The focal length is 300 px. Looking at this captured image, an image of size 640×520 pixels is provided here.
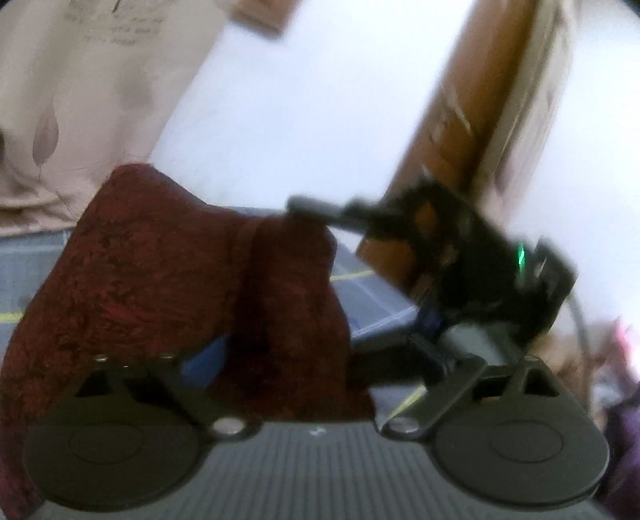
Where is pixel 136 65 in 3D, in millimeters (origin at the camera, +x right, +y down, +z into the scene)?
(-265, -288, 300)

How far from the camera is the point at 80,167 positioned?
0.329 m

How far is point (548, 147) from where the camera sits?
1162 millimetres

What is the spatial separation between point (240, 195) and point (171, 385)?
539 millimetres

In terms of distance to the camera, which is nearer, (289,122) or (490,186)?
(289,122)

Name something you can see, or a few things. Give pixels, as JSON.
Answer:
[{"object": "small dark red fuzzy garment", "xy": [168, 276]}, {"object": "grey plaid sheet", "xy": [372, 296]}]

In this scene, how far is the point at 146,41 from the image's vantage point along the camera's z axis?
0.941ft

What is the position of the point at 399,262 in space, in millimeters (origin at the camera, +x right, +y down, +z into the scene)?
(312, -7, 1127)

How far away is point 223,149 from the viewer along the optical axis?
494 mm

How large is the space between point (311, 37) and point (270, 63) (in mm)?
103

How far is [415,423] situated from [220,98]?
527 mm

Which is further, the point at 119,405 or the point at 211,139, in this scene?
the point at 211,139

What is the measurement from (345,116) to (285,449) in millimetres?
676

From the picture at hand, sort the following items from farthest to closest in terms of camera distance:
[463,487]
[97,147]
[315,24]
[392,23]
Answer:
[392,23]
[315,24]
[97,147]
[463,487]

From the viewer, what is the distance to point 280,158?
58.1cm

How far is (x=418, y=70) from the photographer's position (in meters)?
0.642

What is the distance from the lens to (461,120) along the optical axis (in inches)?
33.61

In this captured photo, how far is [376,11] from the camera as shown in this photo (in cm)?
47.6
